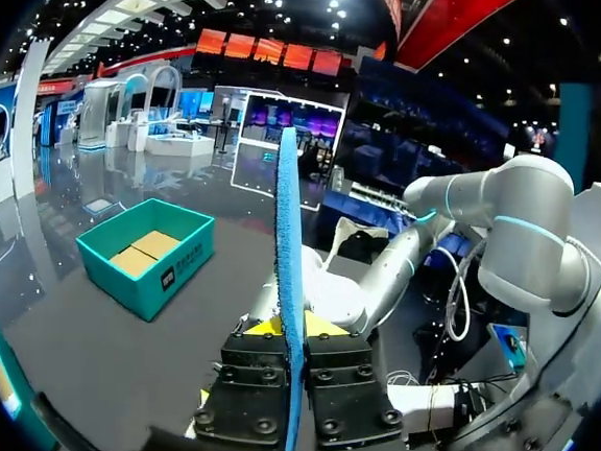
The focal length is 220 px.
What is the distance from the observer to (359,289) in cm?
38.2

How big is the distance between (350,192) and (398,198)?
53.4 cm

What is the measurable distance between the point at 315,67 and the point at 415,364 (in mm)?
6517

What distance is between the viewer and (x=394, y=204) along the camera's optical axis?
2242 mm

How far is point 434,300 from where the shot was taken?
2.06 m

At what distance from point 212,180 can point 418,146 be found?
3.67m

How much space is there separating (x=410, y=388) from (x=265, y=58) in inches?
277.53

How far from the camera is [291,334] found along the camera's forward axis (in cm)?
8.5

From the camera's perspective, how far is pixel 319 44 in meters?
4.58

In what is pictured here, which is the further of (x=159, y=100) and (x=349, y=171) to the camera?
(x=159, y=100)

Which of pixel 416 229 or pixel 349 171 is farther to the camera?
pixel 349 171

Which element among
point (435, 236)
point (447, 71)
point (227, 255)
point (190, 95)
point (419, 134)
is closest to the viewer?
point (435, 236)

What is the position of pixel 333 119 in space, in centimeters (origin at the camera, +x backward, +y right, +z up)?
(-533.8, 85.2, 281.0)

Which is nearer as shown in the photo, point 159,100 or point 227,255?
point 227,255

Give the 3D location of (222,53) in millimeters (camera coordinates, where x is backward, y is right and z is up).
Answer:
(-4835, -2363, 5164)

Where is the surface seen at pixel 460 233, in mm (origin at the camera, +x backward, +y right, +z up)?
(-2038, 1822, -76)

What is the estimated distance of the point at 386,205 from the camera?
2.23 metres

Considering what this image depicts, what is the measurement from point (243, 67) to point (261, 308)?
6853mm

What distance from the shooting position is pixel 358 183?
225.7cm

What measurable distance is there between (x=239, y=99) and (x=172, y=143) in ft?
7.84

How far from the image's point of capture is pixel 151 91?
3.70m

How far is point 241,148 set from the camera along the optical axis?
17.935 ft

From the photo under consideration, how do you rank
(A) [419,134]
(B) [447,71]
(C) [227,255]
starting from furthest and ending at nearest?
(B) [447,71] → (A) [419,134] → (C) [227,255]
